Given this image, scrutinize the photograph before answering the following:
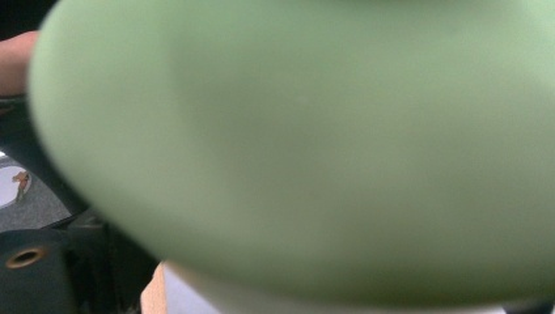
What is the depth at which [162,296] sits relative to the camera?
188 mm
